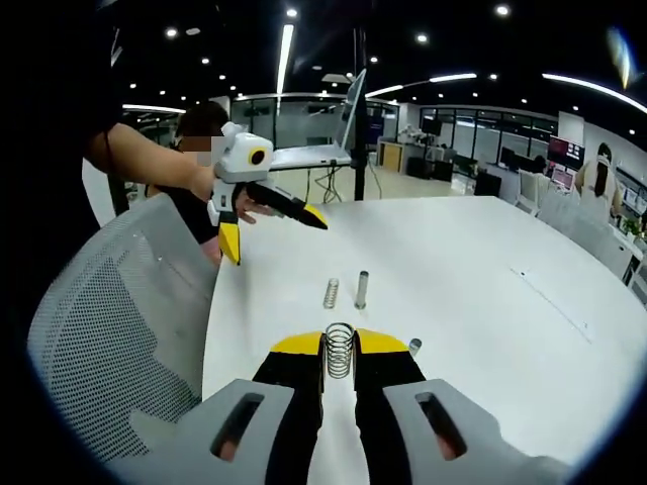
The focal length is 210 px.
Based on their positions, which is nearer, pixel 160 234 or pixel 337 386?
pixel 337 386

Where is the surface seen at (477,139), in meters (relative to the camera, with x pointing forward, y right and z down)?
(4.121, 3.733, -2.515)

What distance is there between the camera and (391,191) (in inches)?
139.21

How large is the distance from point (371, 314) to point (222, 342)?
200 millimetres

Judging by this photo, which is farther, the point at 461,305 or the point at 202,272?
the point at 202,272

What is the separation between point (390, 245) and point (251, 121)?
578.9cm

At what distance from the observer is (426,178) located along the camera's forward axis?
4622 mm

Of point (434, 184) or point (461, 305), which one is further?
point (434, 184)

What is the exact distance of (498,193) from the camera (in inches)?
131.73

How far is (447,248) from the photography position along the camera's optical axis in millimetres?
431

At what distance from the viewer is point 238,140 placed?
235 mm

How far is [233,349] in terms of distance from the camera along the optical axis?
21.3cm

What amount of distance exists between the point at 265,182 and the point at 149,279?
22.0 cm

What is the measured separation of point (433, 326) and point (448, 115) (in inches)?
255.31

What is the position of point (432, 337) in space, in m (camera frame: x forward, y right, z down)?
(0.232, 0.129, 0.128)

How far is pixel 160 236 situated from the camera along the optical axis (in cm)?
23.9

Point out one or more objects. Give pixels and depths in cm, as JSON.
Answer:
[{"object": "spring", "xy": [340, 354], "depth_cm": 11.1}]

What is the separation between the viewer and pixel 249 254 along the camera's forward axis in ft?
1.320
